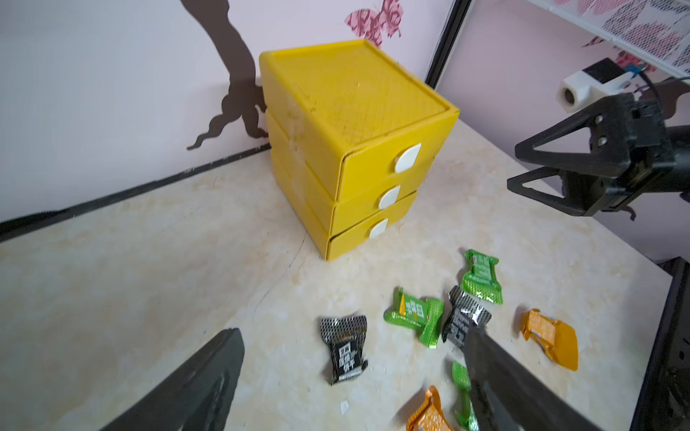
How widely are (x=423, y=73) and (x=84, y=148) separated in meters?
0.857

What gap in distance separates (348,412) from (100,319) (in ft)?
1.086

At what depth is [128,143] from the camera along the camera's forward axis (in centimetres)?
40.6

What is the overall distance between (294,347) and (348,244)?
0.512 feet

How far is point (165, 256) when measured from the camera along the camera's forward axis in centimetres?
36.4

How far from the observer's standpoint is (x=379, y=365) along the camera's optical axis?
328 millimetres

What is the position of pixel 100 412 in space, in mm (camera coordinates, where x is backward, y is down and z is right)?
(-260, 209, -267)

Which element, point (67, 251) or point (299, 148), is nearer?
point (299, 148)

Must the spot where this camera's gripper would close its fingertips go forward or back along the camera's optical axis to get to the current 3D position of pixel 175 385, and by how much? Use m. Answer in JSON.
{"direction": "back", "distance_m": 0.030}

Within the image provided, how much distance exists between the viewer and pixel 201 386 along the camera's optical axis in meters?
0.073

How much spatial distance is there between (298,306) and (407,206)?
0.245m

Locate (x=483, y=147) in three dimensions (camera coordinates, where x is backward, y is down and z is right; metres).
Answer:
(-0.673, -0.153, 0.380)

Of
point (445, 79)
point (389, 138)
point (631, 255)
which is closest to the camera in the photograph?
point (389, 138)

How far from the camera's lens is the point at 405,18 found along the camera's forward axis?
0.621m

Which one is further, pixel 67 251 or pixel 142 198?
pixel 142 198

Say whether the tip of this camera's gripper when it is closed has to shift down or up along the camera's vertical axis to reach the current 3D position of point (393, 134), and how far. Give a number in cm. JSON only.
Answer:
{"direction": "up", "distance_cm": 12.2}

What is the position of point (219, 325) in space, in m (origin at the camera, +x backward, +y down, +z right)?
(-0.324, 0.150, -0.172)

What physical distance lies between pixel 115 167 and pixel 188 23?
0.841 ft

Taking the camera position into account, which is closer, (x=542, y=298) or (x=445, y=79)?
(x=542, y=298)

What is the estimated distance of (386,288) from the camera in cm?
39.2

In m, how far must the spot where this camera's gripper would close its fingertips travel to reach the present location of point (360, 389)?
0.273

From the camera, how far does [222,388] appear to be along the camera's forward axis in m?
0.085

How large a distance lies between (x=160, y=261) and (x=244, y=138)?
28.0cm

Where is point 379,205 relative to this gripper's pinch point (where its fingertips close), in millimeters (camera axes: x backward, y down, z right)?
(-256, -50, 46)

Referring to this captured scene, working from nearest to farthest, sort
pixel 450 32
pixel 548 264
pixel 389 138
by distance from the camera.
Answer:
1. pixel 389 138
2. pixel 548 264
3. pixel 450 32

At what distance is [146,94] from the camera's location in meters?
0.384

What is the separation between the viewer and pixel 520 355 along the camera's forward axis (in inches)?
14.38
